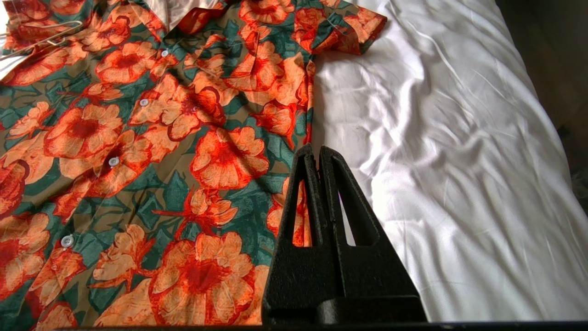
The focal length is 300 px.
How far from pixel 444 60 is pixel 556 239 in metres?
0.279

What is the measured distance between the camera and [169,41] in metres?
0.487

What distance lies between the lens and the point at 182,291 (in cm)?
28.9

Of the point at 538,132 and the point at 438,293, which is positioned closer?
the point at 438,293

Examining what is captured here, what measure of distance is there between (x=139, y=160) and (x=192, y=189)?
0.089 meters

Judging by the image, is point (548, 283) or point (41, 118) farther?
point (41, 118)

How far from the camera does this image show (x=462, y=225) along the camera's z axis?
1.017 ft

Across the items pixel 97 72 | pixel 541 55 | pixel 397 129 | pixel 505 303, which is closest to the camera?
pixel 505 303

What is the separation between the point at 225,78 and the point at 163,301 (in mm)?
316

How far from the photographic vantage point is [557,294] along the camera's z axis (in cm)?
27.8

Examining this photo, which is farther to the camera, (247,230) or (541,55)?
(541,55)

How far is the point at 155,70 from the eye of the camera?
459mm

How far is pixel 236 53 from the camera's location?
1.604ft

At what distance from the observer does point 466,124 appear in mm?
387

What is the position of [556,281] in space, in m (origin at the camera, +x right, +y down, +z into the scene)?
(0.255, 0.113, 0.286)

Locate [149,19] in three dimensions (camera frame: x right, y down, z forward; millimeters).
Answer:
(-264, -263, 531)

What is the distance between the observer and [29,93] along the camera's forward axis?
45.1 centimetres

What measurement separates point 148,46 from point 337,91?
13.06 inches

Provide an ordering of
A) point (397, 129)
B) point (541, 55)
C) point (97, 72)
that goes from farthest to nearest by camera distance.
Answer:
point (541, 55) > point (97, 72) > point (397, 129)

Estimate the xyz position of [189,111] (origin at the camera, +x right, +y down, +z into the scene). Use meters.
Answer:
(-0.147, -0.074, 0.411)

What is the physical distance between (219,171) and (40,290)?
21.2 centimetres

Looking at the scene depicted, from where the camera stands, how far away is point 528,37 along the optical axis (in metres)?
1.399

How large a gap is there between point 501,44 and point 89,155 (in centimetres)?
64.0
